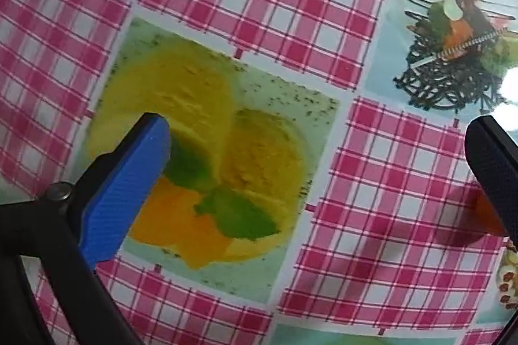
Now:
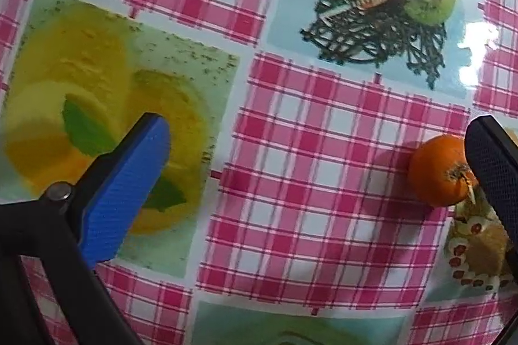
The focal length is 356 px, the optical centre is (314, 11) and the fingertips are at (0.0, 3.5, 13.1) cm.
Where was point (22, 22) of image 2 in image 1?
[113, 51]
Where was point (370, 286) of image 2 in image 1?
[431, 308]
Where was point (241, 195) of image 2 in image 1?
[332, 226]
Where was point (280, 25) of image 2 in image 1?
[377, 73]
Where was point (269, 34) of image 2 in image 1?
[367, 81]
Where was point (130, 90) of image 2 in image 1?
[232, 127]
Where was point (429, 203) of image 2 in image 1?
[488, 233]
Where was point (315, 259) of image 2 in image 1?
[389, 284]
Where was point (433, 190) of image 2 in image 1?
[492, 221]
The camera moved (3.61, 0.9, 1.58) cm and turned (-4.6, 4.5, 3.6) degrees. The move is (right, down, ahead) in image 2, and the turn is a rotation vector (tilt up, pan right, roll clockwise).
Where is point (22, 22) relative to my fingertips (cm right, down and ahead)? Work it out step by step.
Match in image 1: (113, 51)
Lens distortion: too large to triangulate
Depth: about 13.5 cm
Right of the camera: about -14.8 cm
Down from the camera: about 0.6 cm
From the fingertips = (right, down, depth) - fingertips = (-14.8, 0.6, 13.5) - (0.0, 3.5, 13.1) = (-14.8, -2.9, 0.4) cm
Between the fingers? no
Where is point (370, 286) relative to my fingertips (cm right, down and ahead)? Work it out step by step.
Match in image 1: (431, 308)
Lens distortion: too large to triangulate
Depth: about 14.3 cm
Right of the camera: about 2.9 cm
Down from the camera: about 14.3 cm
From the fingertips = (right, down, depth) - fingertips = (2.9, 14.3, 14.3) - (0.0, 3.5, 13.1) = (2.9, 10.8, 1.2) cm
Between the fingers? no
